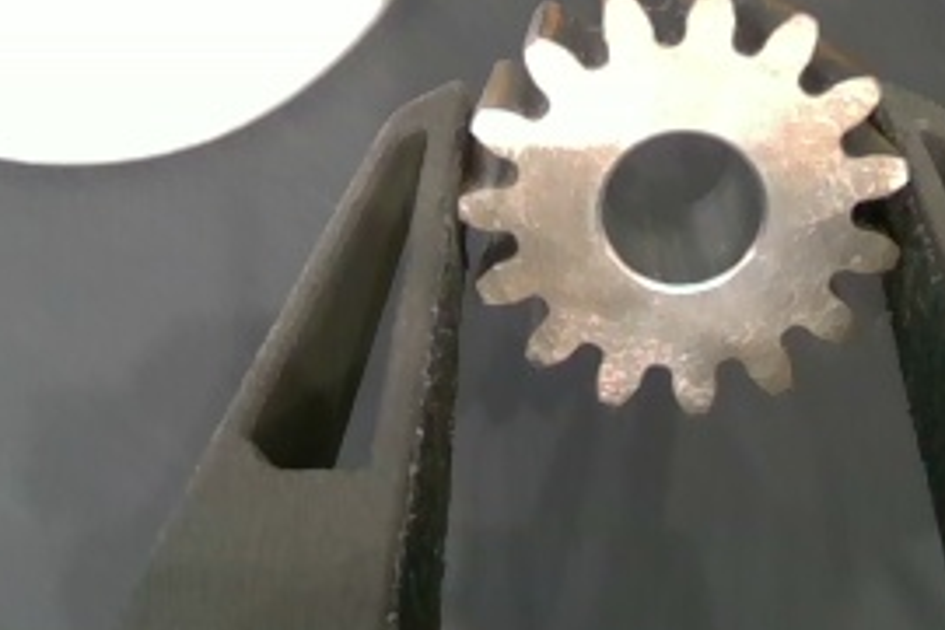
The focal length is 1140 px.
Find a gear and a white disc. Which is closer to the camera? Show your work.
Gear: pixel (593, 99), depth ≈ 10.2 cm
White disc: pixel (64, 12), depth ≈ 17.5 cm
Comparison: 10.2 < 17.5
Closer: gear
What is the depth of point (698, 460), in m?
0.19
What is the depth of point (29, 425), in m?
0.20
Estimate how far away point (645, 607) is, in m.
0.20
